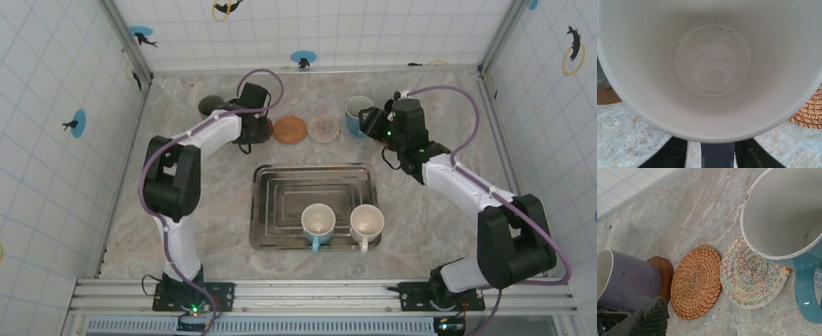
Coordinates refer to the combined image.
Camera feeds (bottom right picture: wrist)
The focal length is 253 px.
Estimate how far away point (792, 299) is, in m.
0.272
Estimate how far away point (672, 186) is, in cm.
53.4
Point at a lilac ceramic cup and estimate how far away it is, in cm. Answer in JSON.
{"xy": [621, 279], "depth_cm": 34.7}
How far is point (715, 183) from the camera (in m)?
0.445
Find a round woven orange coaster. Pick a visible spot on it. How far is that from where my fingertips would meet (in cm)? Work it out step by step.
Where the fingertips would meet: pixel (751, 309), depth ≈ 9.5 cm
Round woven orange coaster: pixel (696, 282), depth ≈ 36.6 cm
Ahead = object depth - fingertip depth = 36.6 - 9.5 = 27.1 cm
Right of the fingertips ≈ -7.3 cm
Down from the fingertips ≈ 5.9 cm
Total distance = √(ahead² + right² + down²) = √(27.1² + (-7.3)² + 5.9²) = 28.7 cm
